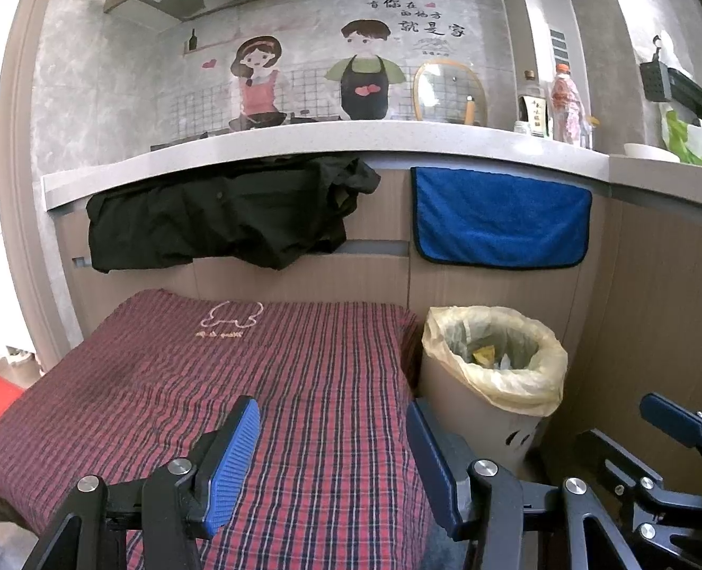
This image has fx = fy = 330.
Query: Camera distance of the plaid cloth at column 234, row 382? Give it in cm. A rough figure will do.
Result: Approx. 39 centimeters
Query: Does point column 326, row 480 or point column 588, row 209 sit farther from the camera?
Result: Point column 588, row 209
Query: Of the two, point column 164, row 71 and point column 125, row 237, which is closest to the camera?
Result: Point column 125, row 237
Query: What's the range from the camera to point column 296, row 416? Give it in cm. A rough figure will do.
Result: Approx. 34 centimeters
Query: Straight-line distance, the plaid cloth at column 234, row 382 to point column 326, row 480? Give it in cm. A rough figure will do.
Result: Approx. 19 centimeters
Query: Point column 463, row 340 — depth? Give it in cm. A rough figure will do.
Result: Approx. 56 centimeters
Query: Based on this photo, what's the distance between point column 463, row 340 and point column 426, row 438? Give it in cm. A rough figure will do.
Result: Approx. 50 centimeters
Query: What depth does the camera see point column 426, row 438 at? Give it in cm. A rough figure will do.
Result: Approx. 9 centimeters
